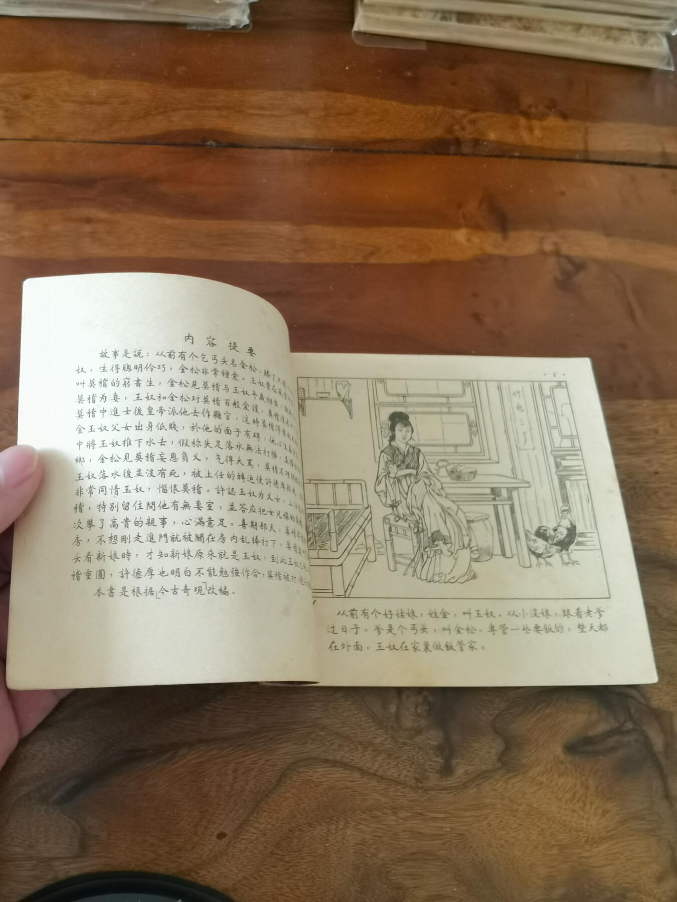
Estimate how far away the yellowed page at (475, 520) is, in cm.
25.4
